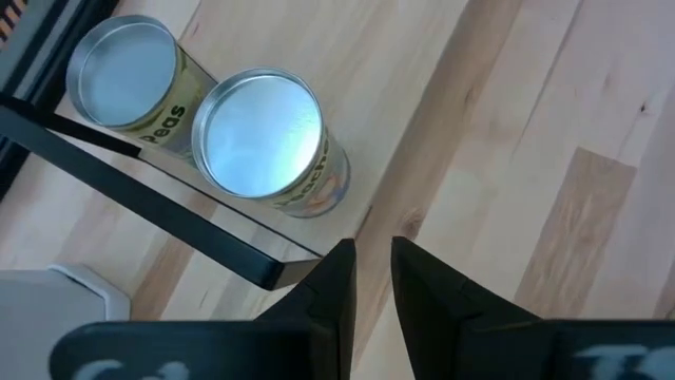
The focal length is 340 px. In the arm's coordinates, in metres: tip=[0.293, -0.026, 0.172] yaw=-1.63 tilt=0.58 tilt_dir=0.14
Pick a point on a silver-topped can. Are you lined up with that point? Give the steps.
Silver-topped can: at (139, 86)
Where the gripper would land: (381, 263)
Error right in the picture ~ -0.127 m
Error up in the picture ~ 0.094 m
Picture right, in the arm's axes = (cos(yaw), sin(yaw)) = (cos(-1.63), sin(-1.63)) = (-0.059, -0.998)
Picture up, in the arm's axes = (-sin(yaw), cos(yaw)) = (0.998, -0.059)
Move = error right * picture right + error up * picture up = -0.127 * (-0.059, -0.998) + 0.094 * (0.998, -0.059) = (0.101, 0.121) m
Target = tip + move = (0.293, -0.026) + (0.101, 0.121) = (0.394, 0.095) m
Distance to move = sqrt(0.101**2 + 0.121**2) = 0.158 m
Lined up (within 0.02 m)? 0.158 >= 0.02, so no
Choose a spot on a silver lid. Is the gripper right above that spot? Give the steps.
Silver lid: at (256, 131)
Where the gripper would land: (381, 263)
Error right in the picture ~ -0.059 m
Error up in the picture ~ 0.063 m
Picture right, in the arm's axes = (cos(yaw), sin(yaw)) = (cos(-1.63), sin(-1.63)) = (-0.059, -0.998)
Picture up, in the arm's axes = (-sin(yaw), cos(yaw)) = (0.998, -0.059)
Move = error right * picture right + error up * picture up = -0.059 * (-0.059, -0.998) + 0.063 * (0.998, -0.059) = (0.066, 0.055) m
Target = tip + move = (0.293, -0.026) + (0.066, 0.055) = (0.359, 0.029) m
Distance to move = sqrt(0.066**2 + 0.055**2) = 0.086 m
Lined up (within 0.02 m)? 0.086 >= 0.02, so no
